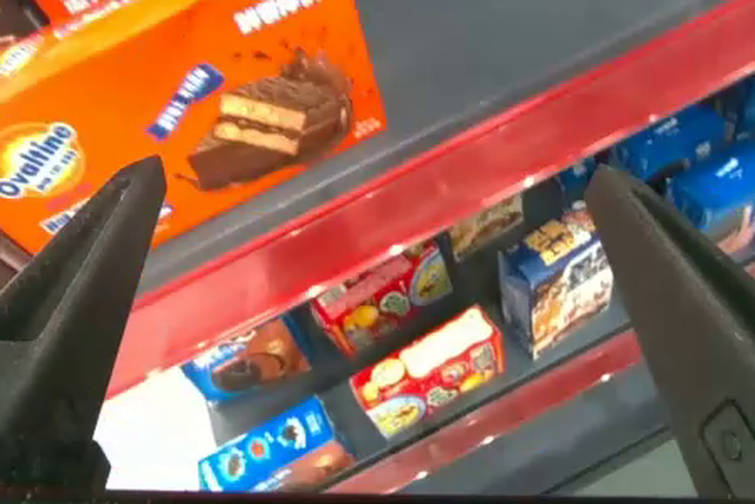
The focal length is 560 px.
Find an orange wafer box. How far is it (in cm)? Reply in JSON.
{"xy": [210, 76], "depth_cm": 21.2}
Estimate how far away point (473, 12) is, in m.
0.314
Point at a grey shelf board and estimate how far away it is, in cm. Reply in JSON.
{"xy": [487, 26], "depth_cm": 30.4}
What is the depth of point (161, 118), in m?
0.216
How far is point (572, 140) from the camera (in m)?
0.271
